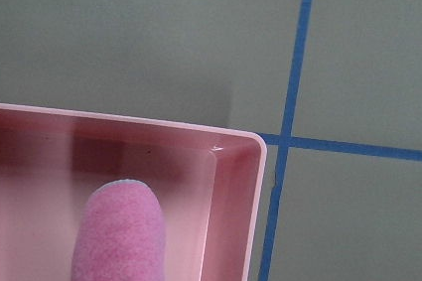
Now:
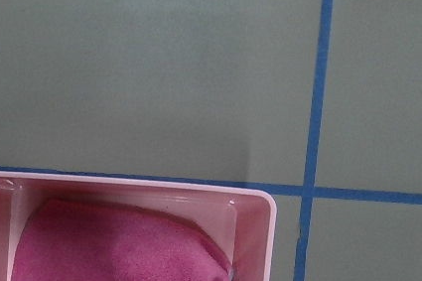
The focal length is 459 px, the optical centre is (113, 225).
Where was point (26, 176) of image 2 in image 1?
[10, 108]
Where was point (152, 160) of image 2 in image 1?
[134, 103]
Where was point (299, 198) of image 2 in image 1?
[276, 147]
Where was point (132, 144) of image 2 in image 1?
[114, 85]
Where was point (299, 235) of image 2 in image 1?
[274, 184]
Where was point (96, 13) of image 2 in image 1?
out of view
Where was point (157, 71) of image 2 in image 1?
[142, 10]
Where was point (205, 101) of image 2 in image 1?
[189, 44]
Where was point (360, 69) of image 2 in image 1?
[340, 21]
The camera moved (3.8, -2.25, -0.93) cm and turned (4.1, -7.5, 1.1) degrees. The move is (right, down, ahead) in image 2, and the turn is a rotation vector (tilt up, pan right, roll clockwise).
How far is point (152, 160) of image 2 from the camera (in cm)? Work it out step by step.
Same point in image 1: (134, 103)
Lens distortion: small
Without the rotation = (134, 103) rotated by (-4.1, 7.5, -1.1) degrees = (192, 135)
Disparity in x = 192 − 152 = 40 px
Pixels from centre = 192 − 113 = 79 px
Depth = (focal length × move right − pixels from centre × move ahead) / disparity = (459 × 3.8 − 79 × (-0.93)) / 40 = (1744.2 − (-73.47)) / 40 = 1817.67 / 40 = 45.4 cm
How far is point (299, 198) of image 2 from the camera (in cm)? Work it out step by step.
Same point in image 1: (276, 147)
Lens distortion: small
Without the rotation = (276, 147) rotated by (-4.1, 7.5, -1.1) degrees = (344, 173)
Disparity in x = 344 − 299 = 45 px
Pixels from centre = 344 − 113 = 231 px
Depth = (focal length × move right − pixels from centre × move ahead) / disparity = (459 × 3.8 − 231 × (-0.93)) / 45 = (1744.2 − (-214.83)) / 45 = 1959.03 / 45 = 43.5 cm
